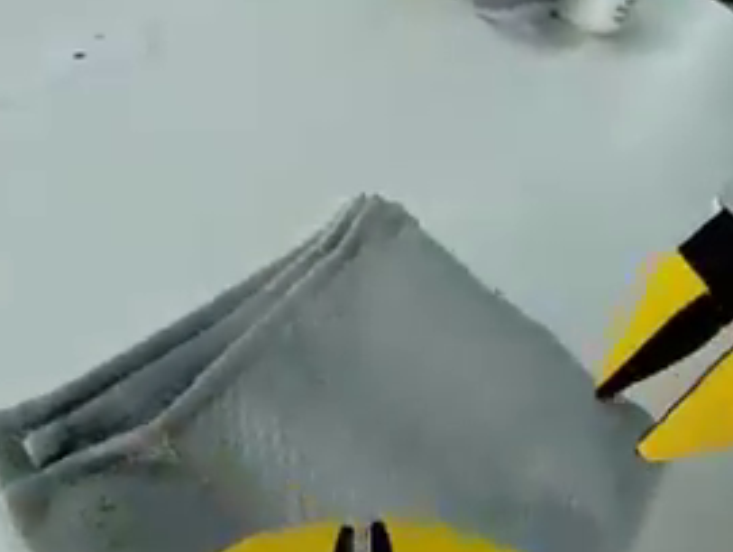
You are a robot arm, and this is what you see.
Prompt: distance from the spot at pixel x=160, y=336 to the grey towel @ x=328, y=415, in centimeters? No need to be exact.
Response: 6 cm

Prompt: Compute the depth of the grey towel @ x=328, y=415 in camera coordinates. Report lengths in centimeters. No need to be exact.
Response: 18 cm

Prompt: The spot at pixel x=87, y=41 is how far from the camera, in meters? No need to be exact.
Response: 0.37 m

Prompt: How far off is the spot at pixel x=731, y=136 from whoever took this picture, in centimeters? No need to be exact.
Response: 53 cm

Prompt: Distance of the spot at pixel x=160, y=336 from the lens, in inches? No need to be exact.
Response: 7 in

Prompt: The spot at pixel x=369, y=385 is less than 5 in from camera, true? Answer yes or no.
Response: no

